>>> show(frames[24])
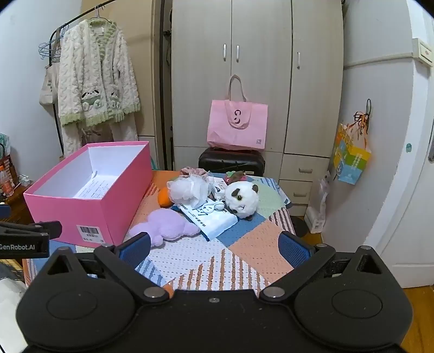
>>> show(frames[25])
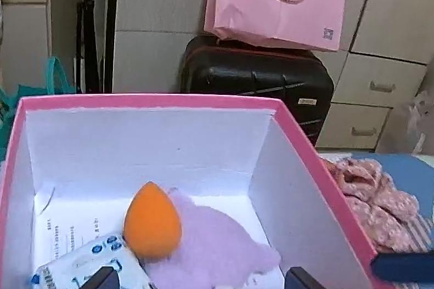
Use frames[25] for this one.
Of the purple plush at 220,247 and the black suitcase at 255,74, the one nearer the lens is the purple plush.
